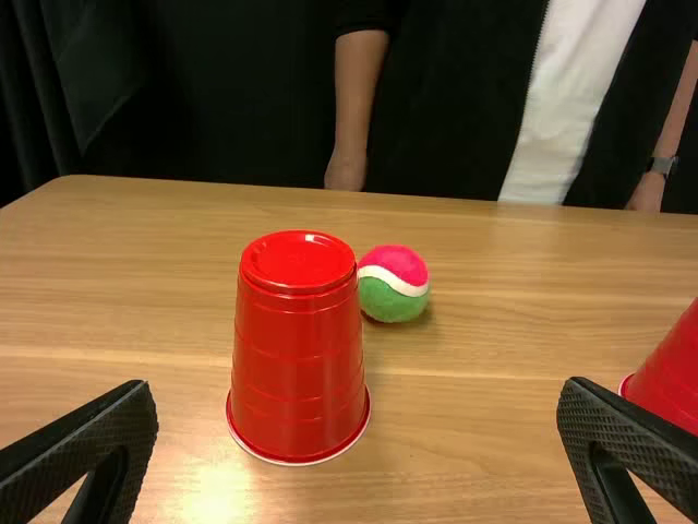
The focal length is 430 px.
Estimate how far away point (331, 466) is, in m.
0.247
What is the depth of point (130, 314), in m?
0.351
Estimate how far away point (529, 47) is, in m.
0.550
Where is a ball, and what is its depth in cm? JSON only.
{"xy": [394, 275], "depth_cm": 32.9}
